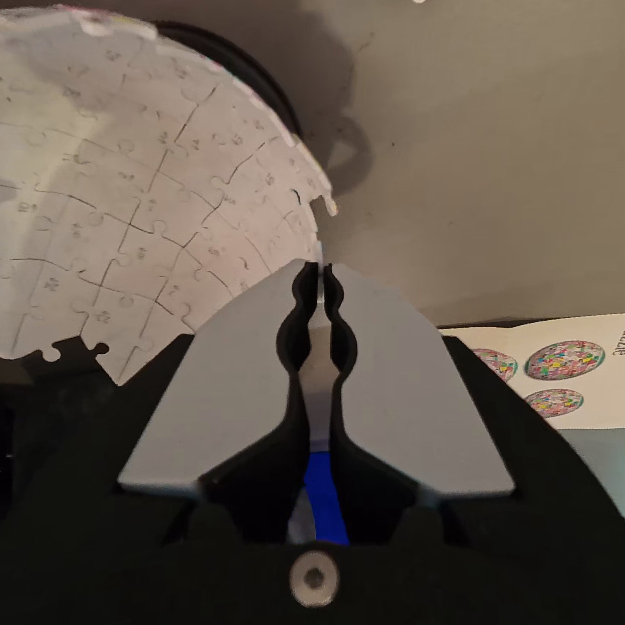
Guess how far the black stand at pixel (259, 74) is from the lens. about 13.8 centimetres
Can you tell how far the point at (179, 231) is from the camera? about 16.8 centimetres
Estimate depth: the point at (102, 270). about 16.5 centimetres
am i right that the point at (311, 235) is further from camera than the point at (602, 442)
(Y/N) N
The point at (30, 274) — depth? about 15.1 centimetres
